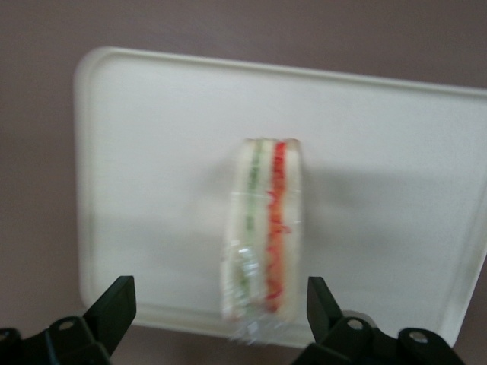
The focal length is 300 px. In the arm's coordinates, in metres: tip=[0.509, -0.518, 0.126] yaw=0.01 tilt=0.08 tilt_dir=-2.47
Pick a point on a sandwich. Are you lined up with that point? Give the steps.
Sandwich: pixel (262, 228)
Spot straight below the gripper: (231, 247)
Error right in the picture ≈ 0.021 m
Error up in the picture ≈ 0.015 m
Picture right, in the arm's axes = (cos(yaw), sin(yaw)) = (cos(0.01), sin(0.01)) = (1.000, 0.010)
Picture up, in the arm's axes = (-sin(yaw), cos(yaw)) = (-0.010, 1.000)
Move = error right × picture right + error up × picture up = 0.021 × (1.000, 0.010) + 0.015 × (-0.010, 1.000) = (0.021, 0.015) m
New position = tip + move = (0.509, -0.518) + (0.021, 0.015) = (0.530, -0.503) m
Distance to move = √(0.021² + 0.015²) = 0.026 m
Lined up (within 0.02 m)? 0.026 ≥ 0.02, so no
